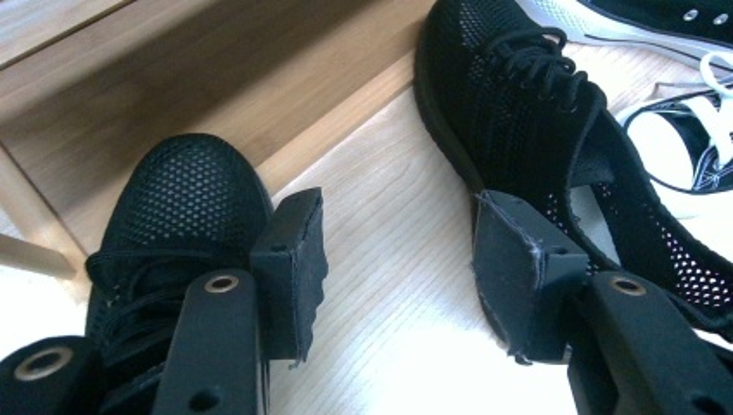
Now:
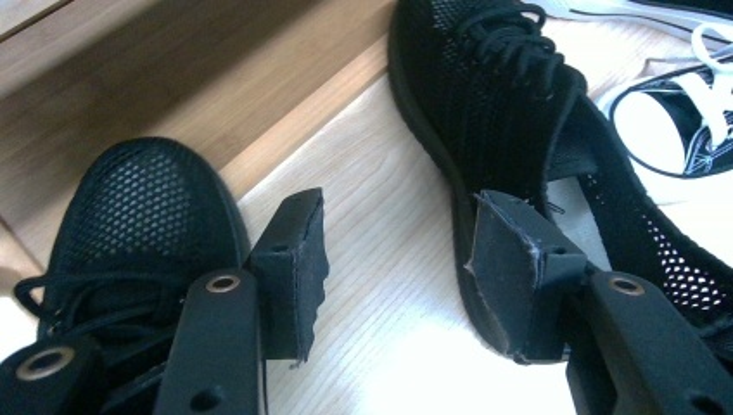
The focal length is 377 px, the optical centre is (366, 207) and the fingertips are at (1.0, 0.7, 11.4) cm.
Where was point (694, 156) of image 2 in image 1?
[702, 173]
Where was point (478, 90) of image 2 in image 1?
[503, 103]
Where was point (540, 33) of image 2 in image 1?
[561, 54]
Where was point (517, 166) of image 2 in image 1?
[541, 174]
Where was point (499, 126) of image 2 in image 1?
[524, 135]
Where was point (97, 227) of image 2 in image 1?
[150, 212]
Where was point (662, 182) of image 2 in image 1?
[673, 197]
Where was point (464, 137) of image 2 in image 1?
[489, 146]
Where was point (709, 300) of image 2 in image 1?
[720, 298]
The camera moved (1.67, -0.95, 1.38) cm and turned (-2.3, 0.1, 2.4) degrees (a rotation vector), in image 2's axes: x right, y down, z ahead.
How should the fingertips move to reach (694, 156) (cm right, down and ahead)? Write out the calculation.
In image 1: (702, 173)
Lens distortion: small
Corrected for the turn = (702, 173) rotated by (2.3, -0.1, -2.4) degrees = (701, 144)
Shift in y = 144 − 156 = -12 px
Pixels from centre = 144 − 207 = -63 px
Depth = (focal length × move down − pixels from centre × move ahead) / shift = (377 × (-0.95) − (-63) × 1.38) / (-12) = (-358.15 − (-86.94)) / (-12) = -271.21 / (-12) = 22.6 cm
Right of the camera ≈ 19.9 cm
Down from the camera ≈ -3.1 cm
Offset = (right, down, depth) − fingertips = (19.9, -3.1, 22.6) − (1.0, 0.7, 11.4) = (18.9, -3.8, 11.2) cm
Between the fingers? no
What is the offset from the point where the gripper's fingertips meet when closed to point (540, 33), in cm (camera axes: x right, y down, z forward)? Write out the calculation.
In image 1: (561, 54)
Lens distortion: small
Corrected for the turn = (561, 54) rotated by (2.3, -0.1, -2.4) degrees = (557, 28)
Shift in x = 557 − 540 = 17 px
Pixels from centre = 557 − 366 = 191 px
Depth = (focal length × move right − pixels from centre × move ahead) / shift = (377 × 1.67 − 191 × 1.38) / 17 = (629.59 − 263.58) / 17 = 366.01 / 17 = 21.5 cm
Right of the camera ≈ 10.0 cm
Down from the camera ≈ -10.1 cm
Offset = (right, down, depth) − fingertips = (10.0, -10.1, 21.5) − (1.0, 0.7, 11.4) = (9.0, -10.8, 10.1) cm
Between the fingers? no
